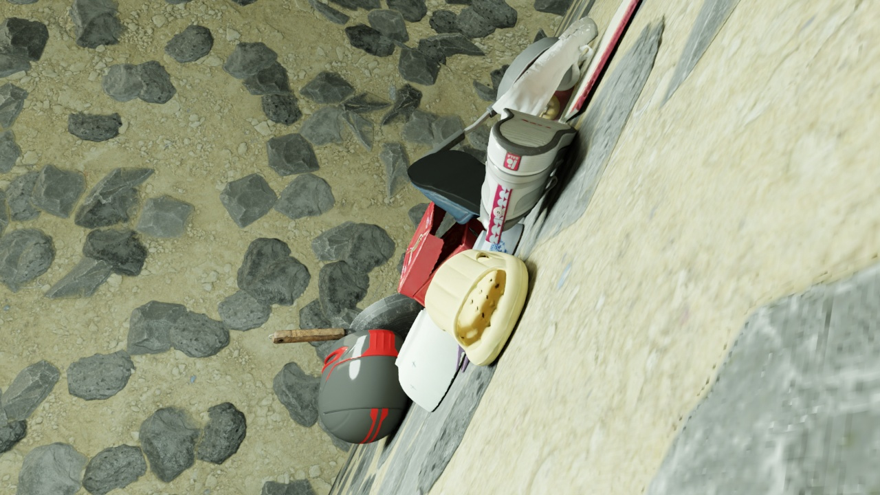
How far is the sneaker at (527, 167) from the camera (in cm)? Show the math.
Opposite edges: (556, 120), (488, 243)
Actual size across the line of sight: about 17.3 cm
Size in pixels = sqrt((556 - 488)^2 + (243 - 120)^2) = 141 px
Focal length: about 630 px
Depth = focal length * actual size / size in pixels = 630 * 17.3 / 141 = 77.3 cm
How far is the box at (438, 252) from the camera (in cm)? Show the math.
Opposite edges: (469, 220), (423, 304)
Actual size across the line of sight: about 15.2 cm
Size in pixels = sqrt((469 - 423)^2 + (304 - 220)^2) = 96 px
Depth = focal length * actual size / size in pixels = 630 * 15.2 / 96 = 99.8 cm
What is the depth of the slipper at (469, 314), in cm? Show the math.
Opposite edges: (520, 258), (469, 361)
Actual size across the line of sight: about 12.5 cm
Size in pixels = sqrt((520 - 469)^2 + (361 - 258)^2) = 115 px
Depth = focal length * actual size / size in pixels = 630 * 12.5 / 115 = 68.5 cm
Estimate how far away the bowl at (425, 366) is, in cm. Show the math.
Opposite edges: (446, 332), (409, 398)
Actual size across the line of sight: about 10.3 cm
Size in pixels = sqrt((446 - 409)^2 + (398 - 332)^2) = 76 px
Depth = focal length * actual size / size in pixels = 630 * 10.3 / 76 = 85.4 cm
